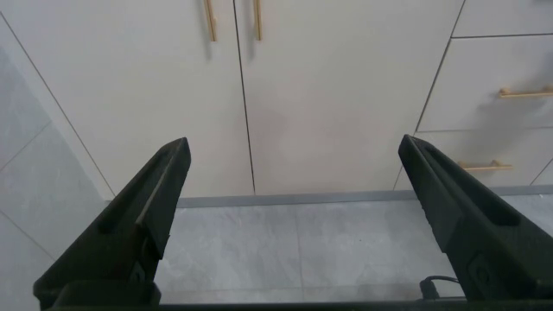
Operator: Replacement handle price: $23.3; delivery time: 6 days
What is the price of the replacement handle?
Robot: $23.3
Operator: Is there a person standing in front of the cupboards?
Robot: No
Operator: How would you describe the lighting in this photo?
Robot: The lighting is soft and rather dim, with faint shadows beside the handles.
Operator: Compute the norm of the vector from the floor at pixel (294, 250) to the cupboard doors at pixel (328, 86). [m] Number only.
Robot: 0.498
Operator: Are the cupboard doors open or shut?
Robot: Shut
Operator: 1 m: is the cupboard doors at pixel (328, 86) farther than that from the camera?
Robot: Nope
